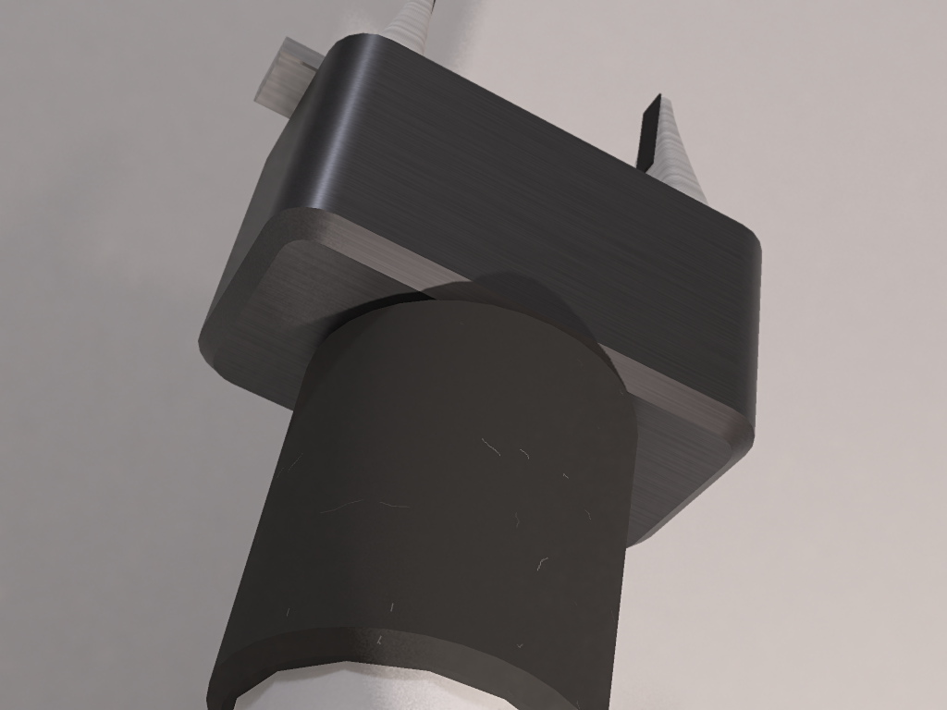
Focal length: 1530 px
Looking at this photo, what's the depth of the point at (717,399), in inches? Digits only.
12
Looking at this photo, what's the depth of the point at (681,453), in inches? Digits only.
12
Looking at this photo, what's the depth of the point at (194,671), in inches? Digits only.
17
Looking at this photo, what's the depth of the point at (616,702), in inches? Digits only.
16
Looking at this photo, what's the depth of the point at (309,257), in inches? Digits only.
11
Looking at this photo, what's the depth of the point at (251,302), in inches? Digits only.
11
